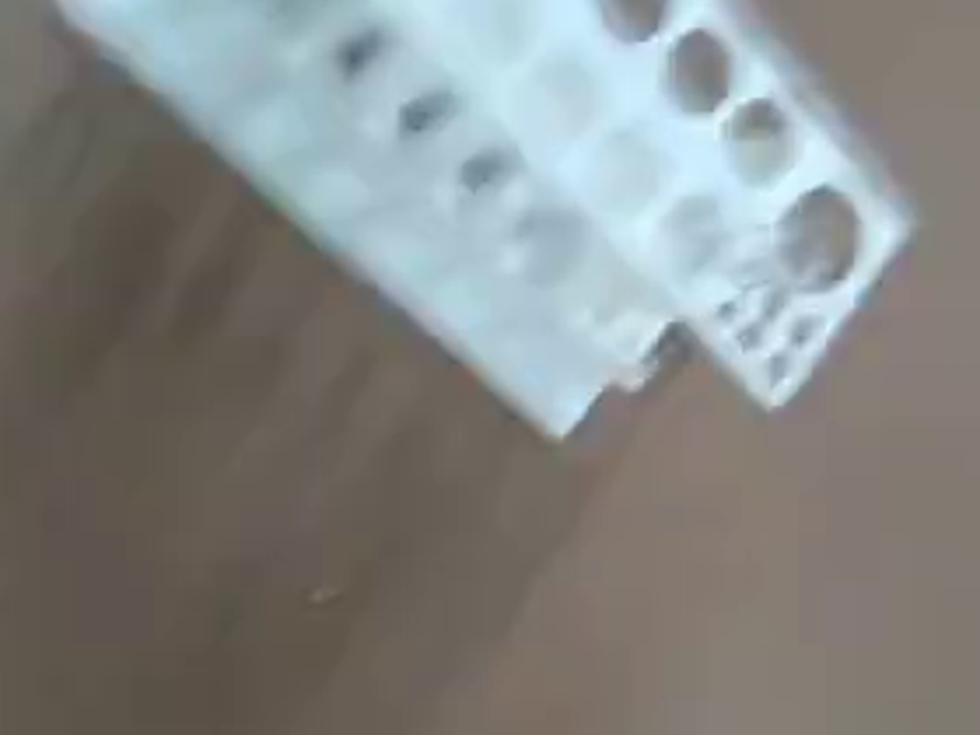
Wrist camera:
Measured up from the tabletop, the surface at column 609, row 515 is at 0.0 cm.
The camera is 41.6 cm above the tabletop.
